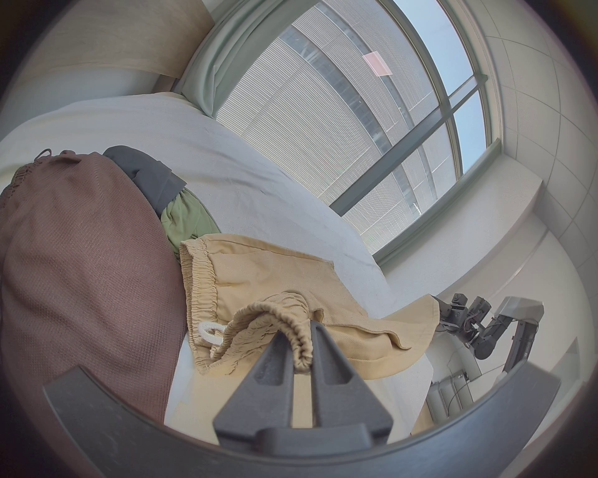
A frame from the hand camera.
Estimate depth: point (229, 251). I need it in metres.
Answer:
Somewhere near 0.241 metres.
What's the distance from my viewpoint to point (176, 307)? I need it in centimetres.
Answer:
Roughly 14.3 centimetres.
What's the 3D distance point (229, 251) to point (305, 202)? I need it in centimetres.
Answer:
Approximately 70.5 centimetres.
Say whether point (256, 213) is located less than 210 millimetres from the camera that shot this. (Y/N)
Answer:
N
